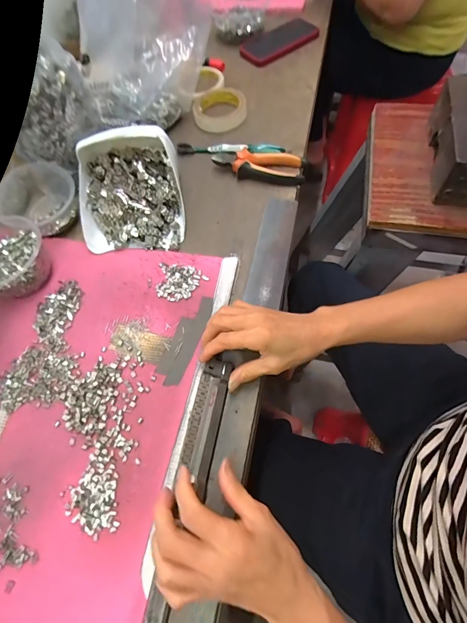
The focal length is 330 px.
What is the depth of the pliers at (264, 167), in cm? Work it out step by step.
Edge pixels: (211, 159), (302, 173)
True size parallel to the image plane ~ 15.0 cm
Apparent size = sqrt((302 - 211)**2 + (173 - 159)**2) = 92 px
Distance from the camera = focal length * true size / apparent size = 330 * 15.0 / 92 = 53.8 cm
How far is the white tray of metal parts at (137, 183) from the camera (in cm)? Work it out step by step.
Edge pixels: (129, 126), (130, 248)
True size parallel to the image plane ~ 18.3 cm
Apparent size = sqrt((130 - 129)**2 + (248 - 126)**2) = 122 px
Distance from the camera = focal length * true size / apparent size = 330 * 18.3 / 122 = 49.5 cm
